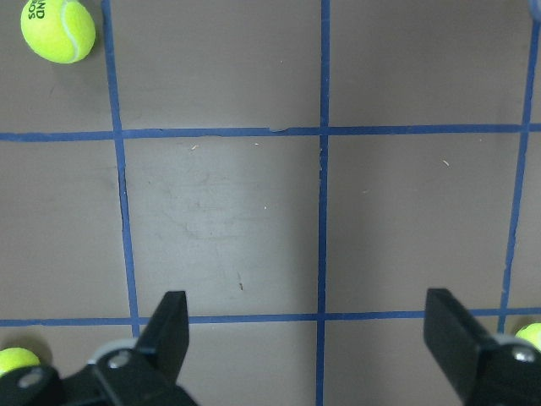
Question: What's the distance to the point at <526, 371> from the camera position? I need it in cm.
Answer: 9.2 centimeters

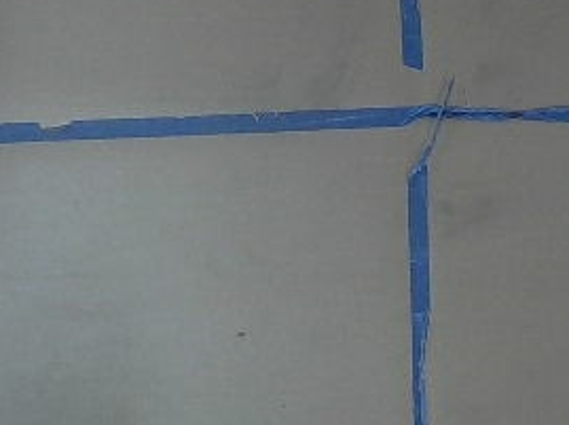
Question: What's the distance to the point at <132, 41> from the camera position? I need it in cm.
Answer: 49.5 centimeters

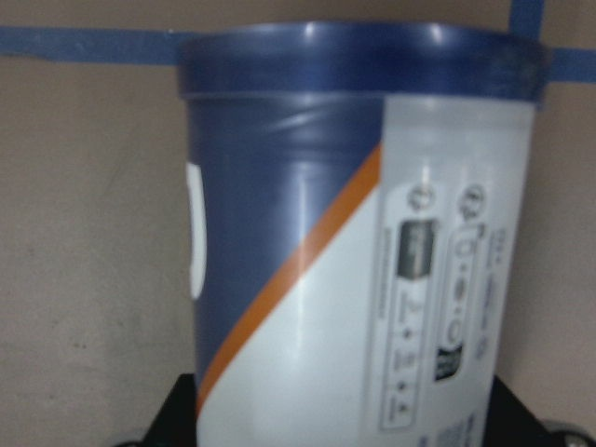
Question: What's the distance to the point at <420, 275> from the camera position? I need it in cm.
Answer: 7.2 centimeters

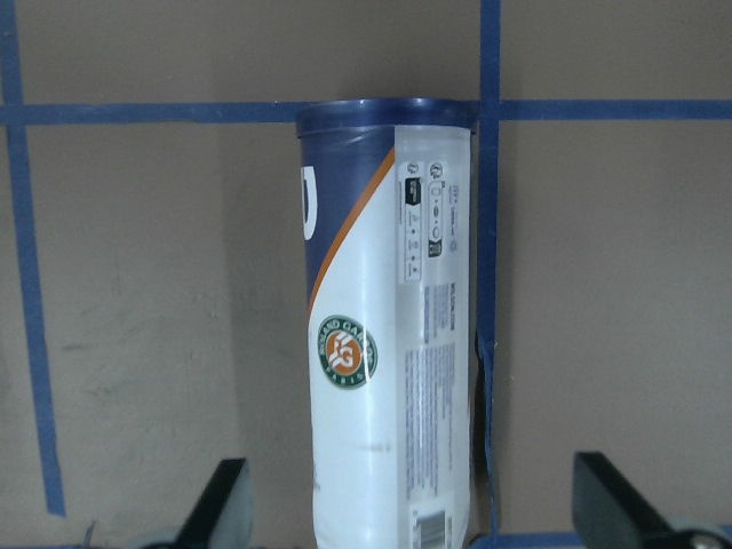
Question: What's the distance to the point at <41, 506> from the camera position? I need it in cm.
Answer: 29.2 centimeters

